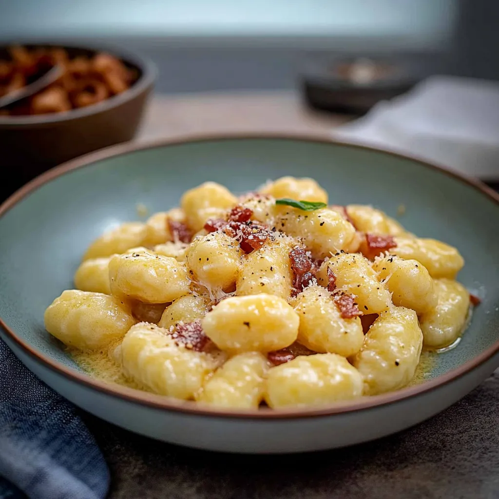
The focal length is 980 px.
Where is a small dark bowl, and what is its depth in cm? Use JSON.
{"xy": [354, 91], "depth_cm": 75.4}
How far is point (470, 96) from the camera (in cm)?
74.9
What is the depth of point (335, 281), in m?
0.438
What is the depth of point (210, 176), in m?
0.584
